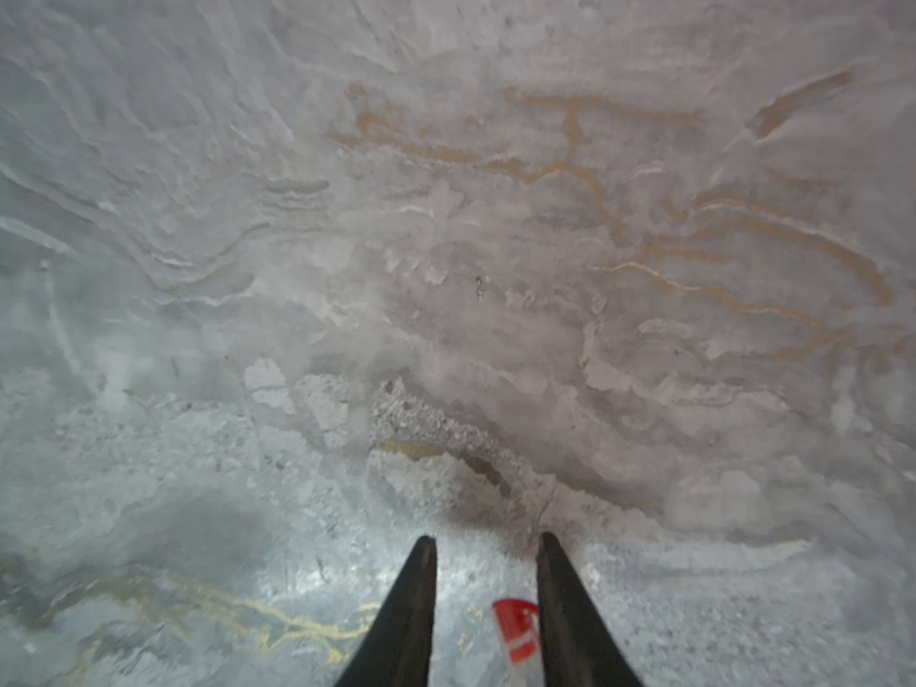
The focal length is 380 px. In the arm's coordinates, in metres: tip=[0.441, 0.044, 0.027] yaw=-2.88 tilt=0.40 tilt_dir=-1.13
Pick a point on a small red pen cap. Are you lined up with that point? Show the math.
Small red pen cap: pixel (516, 630)
Where the gripper would land: (495, 537)
Gap right in the picture ≈ 0.007 m
Gap up in the picture ≈ -0.026 m
Picture right, in the arm's axes = (cos(yaw), sin(yaw)) = (cos(-2.88), sin(-2.88)) = (-0.966, -0.259)
Picture up, in the arm's axes = (-sin(yaw), cos(yaw)) = (0.259, -0.966)
Move = gap right * picture right + gap up * picture up = 0.007 * (-0.966, -0.259) + (-0.026) * (0.259, -0.966) = (-0.013, 0.023) m
Target = tip + move = (0.441, 0.044) + (-0.013, 0.023) = (0.428, 0.067) m
Distance to move = sqrt((-0.013)^2 + 0.023^2) = 0.026 m
Lined up (within 0.02 m)? 0.026 >= 0.02, so no
